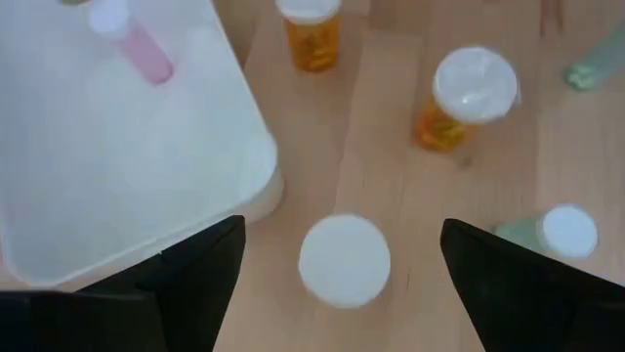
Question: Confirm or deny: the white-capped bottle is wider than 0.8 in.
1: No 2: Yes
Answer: 2: Yes

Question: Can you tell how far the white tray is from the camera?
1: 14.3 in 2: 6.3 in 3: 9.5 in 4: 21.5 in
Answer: 3: 9.5 in

